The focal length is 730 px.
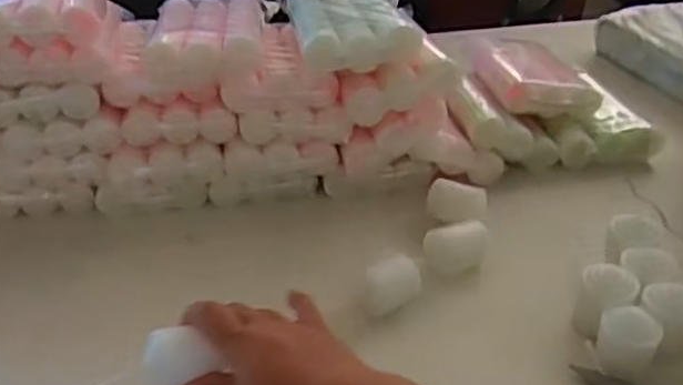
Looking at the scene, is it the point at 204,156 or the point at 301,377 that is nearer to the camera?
the point at 301,377

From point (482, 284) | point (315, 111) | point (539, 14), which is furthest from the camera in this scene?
point (539, 14)

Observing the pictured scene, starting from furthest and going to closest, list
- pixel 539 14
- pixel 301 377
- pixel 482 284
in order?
pixel 539 14, pixel 482 284, pixel 301 377

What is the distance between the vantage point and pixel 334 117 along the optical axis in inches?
25.42

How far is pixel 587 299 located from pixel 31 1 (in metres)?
0.487

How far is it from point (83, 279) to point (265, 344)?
0.226 metres

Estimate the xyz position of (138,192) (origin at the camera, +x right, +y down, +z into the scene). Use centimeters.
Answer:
(-18.2, 0.0, 64.2)

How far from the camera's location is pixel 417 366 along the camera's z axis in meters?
0.515

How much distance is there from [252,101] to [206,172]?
0.080 m

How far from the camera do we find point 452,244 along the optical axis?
0.583 meters

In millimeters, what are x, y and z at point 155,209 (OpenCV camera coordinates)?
(-175, 16, 676)

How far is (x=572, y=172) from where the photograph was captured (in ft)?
2.340

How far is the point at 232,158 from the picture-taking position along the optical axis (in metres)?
0.649

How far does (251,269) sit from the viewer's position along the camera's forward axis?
1.940 ft

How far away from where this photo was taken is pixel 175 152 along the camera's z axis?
644 millimetres

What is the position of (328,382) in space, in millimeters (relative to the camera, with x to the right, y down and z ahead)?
(-7, 104, 400)

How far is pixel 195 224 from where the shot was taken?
65.9 cm

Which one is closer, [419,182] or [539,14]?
[419,182]

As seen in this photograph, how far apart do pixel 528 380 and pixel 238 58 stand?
1.104ft

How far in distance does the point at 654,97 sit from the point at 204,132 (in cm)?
52.5

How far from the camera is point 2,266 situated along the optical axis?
58.7 centimetres

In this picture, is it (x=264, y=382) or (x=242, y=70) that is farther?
(x=242, y=70)

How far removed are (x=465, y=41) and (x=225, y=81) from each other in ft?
1.098
